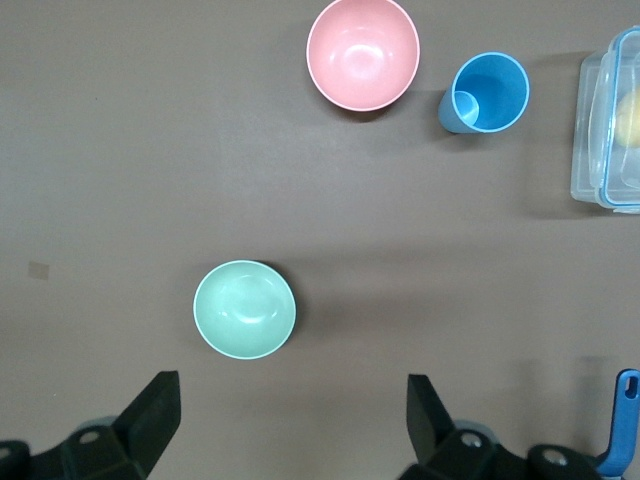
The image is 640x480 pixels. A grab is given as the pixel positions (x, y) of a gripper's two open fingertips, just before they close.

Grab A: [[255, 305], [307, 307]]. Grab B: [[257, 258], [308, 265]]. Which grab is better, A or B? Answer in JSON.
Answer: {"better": "A", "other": "finger_hits_object"}

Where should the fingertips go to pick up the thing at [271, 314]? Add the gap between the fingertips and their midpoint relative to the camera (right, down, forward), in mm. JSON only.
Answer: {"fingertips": [[249, 305], [267, 363]], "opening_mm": 88, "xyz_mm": [-89, 130, 539]}

